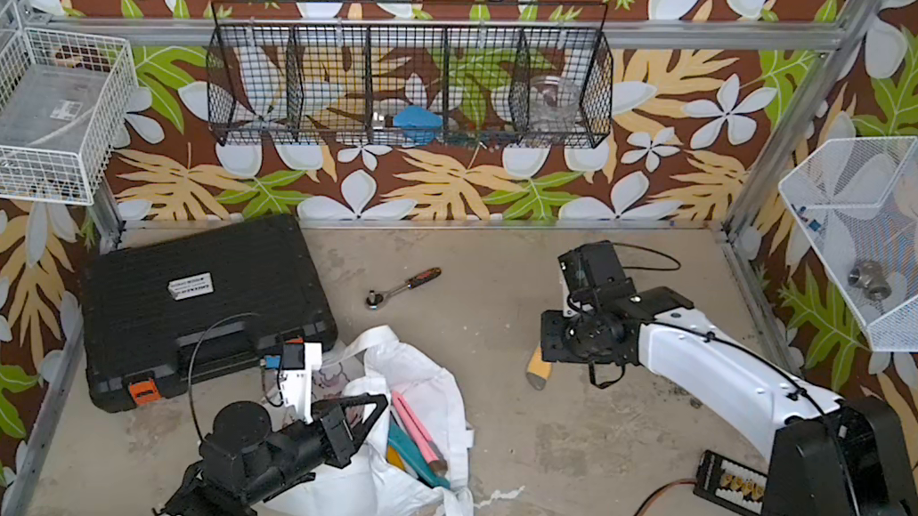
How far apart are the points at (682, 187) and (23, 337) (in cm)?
114.6
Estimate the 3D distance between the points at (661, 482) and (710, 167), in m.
0.589
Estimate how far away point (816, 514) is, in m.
0.471
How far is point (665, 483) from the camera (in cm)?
92.2
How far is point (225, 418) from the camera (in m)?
0.644
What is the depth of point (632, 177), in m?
1.195
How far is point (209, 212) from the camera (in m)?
1.259
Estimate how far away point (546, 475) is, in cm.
92.7
